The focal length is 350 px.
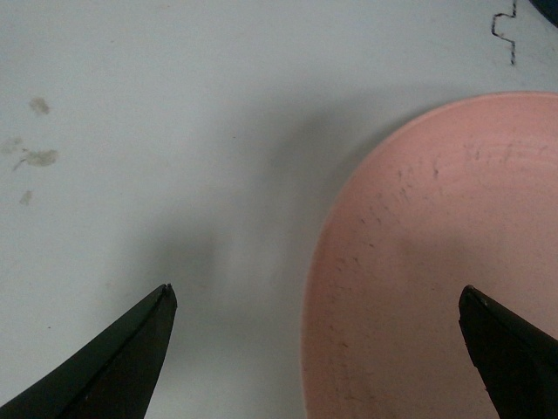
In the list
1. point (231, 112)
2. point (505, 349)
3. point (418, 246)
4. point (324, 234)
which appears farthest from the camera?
point (231, 112)

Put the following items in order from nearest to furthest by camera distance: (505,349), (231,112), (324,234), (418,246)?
(505,349) < (324,234) < (418,246) < (231,112)

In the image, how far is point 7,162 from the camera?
17.5 centimetres

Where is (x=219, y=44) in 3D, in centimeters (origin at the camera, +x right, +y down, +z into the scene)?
(-3.5, -10.0, 20.3)

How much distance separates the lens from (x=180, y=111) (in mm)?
188

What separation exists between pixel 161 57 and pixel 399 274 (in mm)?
175

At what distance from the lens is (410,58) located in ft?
0.681

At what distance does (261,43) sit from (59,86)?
0.380 ft

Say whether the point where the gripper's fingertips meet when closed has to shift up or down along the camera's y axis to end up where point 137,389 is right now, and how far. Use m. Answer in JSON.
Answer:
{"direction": "down", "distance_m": 0.019}

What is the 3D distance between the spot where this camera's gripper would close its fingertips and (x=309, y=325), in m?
0.037

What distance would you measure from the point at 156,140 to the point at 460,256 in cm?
16.3

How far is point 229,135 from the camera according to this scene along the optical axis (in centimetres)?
18.5

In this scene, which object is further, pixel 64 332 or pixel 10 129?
pixel 10 129

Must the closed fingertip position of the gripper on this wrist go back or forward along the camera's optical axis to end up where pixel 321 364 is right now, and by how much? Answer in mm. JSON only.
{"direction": "forward", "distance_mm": 31}

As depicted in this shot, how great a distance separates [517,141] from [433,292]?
0.298ft

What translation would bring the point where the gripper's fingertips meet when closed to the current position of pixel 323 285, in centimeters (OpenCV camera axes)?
(0.9, 0.7, 3.9)

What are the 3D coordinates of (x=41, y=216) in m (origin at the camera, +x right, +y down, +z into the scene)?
(-0.115, 0.001, 0.166)

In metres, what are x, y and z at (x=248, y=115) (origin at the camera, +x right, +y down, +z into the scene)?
(-0.017, -0.054, 0.189)

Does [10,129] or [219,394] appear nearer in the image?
[219,394]

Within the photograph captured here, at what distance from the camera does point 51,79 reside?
0.191 m

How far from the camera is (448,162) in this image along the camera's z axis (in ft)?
0.574

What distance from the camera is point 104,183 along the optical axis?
6.82 inches

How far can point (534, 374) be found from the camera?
7.4 centimetres

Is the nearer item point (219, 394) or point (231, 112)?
point (219, 394)

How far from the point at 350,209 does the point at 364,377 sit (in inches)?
2.74

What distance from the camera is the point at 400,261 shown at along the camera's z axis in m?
0.159

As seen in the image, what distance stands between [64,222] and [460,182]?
197mm
